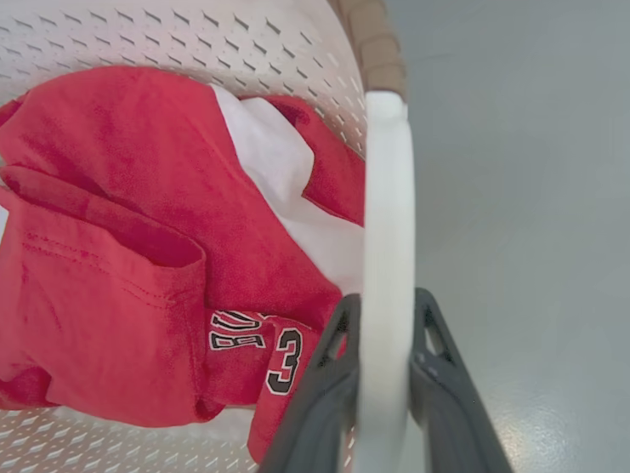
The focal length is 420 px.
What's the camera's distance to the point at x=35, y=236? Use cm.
19.6 centimeters.
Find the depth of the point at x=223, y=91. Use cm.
Maybe 19.8 centimeters.
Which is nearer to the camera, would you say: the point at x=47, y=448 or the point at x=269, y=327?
The closer one is the point at x=269, y=327.
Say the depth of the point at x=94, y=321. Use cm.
I'd say 19.2 centimeters.
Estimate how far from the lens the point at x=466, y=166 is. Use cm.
It's roughly 22.4 centimeters from the lens.
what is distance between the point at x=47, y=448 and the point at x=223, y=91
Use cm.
Best guess: 19.9 centimeters.
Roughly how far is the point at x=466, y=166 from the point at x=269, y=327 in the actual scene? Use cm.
13.7 centimeters or so.
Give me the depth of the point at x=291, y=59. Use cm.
That's 17.3 centimeters.
